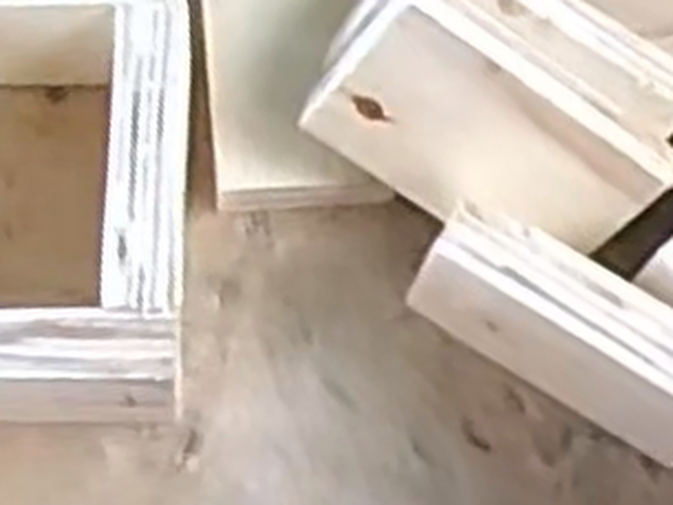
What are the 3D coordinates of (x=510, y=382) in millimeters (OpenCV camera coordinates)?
(40, 30, 358)

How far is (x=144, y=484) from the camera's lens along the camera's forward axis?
1.110 ft

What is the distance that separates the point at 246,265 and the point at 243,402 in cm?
3.3

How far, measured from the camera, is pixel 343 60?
332 mm

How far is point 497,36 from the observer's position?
0.327 m

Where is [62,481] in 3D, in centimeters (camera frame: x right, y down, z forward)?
(-6.2, 5.2, 33.6)

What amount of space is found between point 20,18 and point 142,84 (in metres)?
0.037

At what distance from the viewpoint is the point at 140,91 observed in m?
0.324

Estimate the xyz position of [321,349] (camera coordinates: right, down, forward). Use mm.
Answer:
(-4, 23, 355)

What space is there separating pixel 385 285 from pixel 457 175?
35 mm

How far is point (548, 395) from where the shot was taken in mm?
357

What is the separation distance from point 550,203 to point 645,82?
33mm

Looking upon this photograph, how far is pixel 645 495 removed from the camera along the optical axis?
35.2cm

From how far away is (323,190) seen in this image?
0.352 m

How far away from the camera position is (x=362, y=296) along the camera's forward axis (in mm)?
360

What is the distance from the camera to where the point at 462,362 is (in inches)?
14.08
